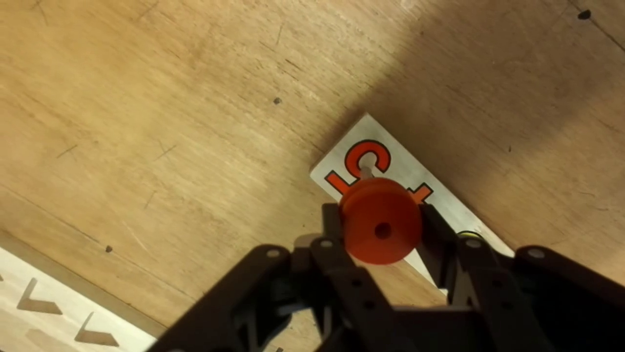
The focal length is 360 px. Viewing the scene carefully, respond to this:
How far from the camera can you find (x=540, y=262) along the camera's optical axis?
113mm

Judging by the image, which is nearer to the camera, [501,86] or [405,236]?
[405,236]

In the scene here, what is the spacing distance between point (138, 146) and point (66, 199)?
7.1 centimetres

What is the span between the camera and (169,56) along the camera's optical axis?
0.217m

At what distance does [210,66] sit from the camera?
217mm

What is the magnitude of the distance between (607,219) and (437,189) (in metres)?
0.113

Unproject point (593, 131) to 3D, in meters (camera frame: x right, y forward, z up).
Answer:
(0.168, 0.217, 0.028)

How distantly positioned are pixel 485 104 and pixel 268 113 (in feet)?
0.432

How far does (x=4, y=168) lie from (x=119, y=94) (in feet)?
0.344

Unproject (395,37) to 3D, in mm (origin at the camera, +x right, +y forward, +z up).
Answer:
(47, 206, 81)

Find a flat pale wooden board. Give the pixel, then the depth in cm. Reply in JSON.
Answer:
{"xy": [405, 168], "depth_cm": 22.8}

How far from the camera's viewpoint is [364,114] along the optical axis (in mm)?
218

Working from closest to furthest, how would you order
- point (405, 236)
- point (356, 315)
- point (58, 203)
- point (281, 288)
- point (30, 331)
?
point (356, 315), point (281, 288), point (405, 236), point (58, 203), point (30, 331)

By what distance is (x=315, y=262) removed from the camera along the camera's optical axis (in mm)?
115

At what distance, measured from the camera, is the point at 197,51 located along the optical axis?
8.45 inches

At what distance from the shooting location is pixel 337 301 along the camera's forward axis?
3.59 inches

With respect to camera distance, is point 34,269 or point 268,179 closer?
point 268,179

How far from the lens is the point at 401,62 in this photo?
210 millimetres
